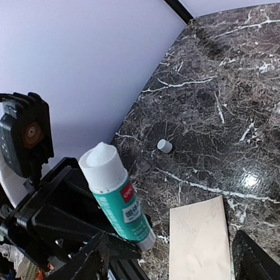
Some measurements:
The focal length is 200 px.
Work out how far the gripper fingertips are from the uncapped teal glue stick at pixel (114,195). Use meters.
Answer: 0.038 m
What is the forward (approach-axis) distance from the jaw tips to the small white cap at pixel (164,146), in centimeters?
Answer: 30.4 cm
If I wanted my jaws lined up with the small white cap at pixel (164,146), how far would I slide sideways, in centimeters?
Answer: Left 1.3 cm
